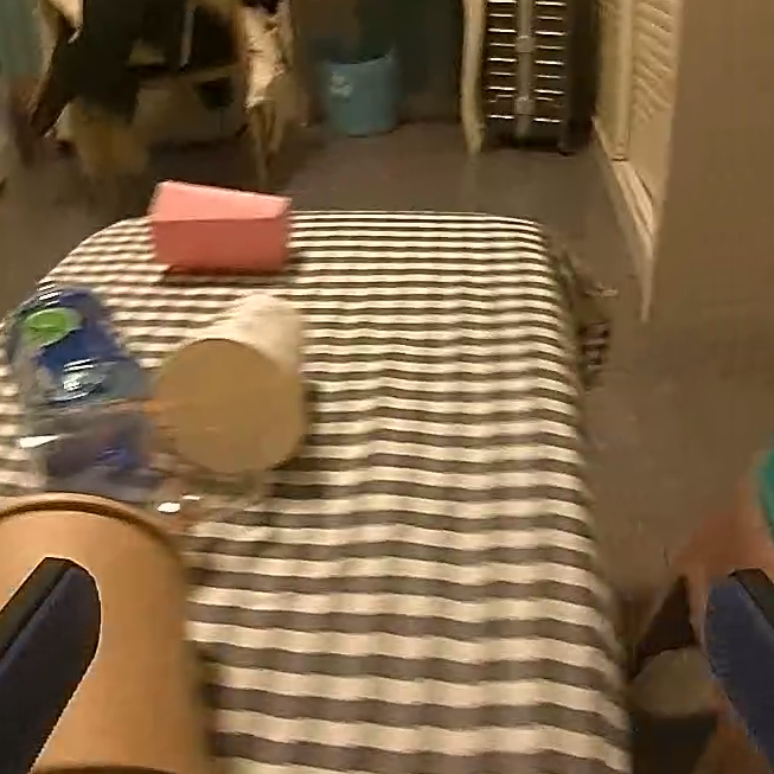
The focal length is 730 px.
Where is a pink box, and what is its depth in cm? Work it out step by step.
Location: (219, 242)
Endpoints: (216, 275), (221, 188)
Size in the image = √((221 - 216)² + (275 - 188)²) = 87 px
True size ≈ 6.3 cm
Depth = focal length × true size / size in the image = 730 × 6.3 / 87 = 52.9 cm
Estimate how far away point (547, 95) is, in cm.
223.2
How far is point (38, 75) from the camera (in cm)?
284.3
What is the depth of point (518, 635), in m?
0.250
